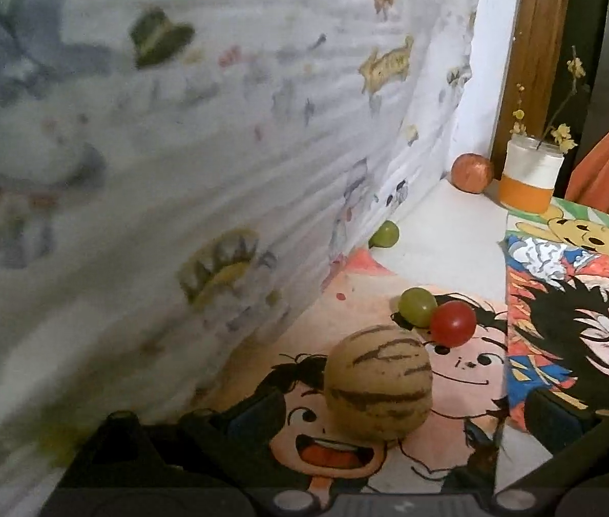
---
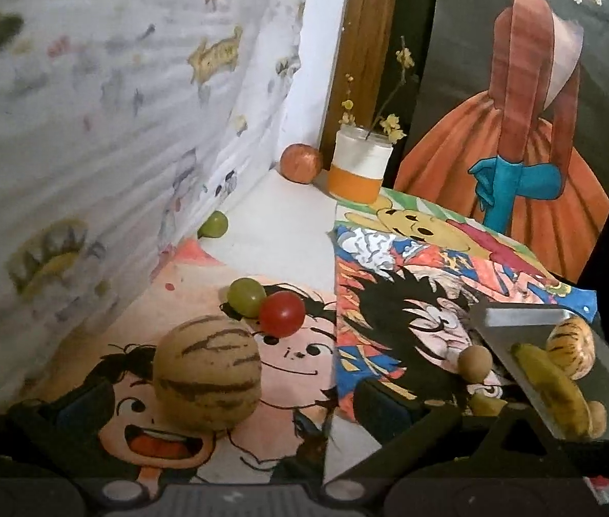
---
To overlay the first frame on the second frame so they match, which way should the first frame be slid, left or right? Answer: left
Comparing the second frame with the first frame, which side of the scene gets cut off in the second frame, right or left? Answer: left
